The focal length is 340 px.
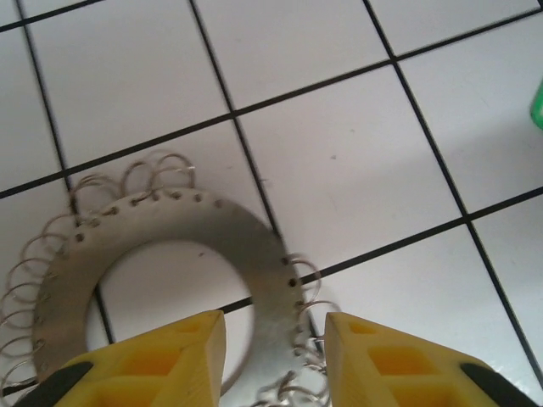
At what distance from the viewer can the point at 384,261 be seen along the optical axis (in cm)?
17.8

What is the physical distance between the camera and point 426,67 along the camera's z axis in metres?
0.195

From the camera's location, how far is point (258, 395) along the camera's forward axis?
0.548 feet

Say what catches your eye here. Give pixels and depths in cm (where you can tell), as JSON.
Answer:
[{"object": "keyring", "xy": [170, 222]}, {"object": "white tiled floor", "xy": [356, 161], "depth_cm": 18.6}]

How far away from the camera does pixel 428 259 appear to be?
178 millimetres

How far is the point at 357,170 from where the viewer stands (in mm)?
186

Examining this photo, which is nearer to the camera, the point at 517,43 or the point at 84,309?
the point at 84,309

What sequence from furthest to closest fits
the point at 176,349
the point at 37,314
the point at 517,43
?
1. the point at 517,43
2. the point at 37,314
3. the point at 176,349

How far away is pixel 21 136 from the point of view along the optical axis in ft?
0.622

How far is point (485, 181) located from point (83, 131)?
22.8cm

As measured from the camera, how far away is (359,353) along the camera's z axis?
0.068 m

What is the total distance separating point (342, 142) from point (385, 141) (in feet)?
0.080

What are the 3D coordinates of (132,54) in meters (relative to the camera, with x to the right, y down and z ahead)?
(-0.081, -0.089, 0.197)

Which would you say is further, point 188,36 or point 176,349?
point 188,36

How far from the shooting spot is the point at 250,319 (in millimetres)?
173

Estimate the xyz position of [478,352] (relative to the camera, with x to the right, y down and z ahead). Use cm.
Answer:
(10.7, 7.5, 17.0)

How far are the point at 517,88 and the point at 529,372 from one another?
15.5cm

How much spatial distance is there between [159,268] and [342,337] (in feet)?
0.418
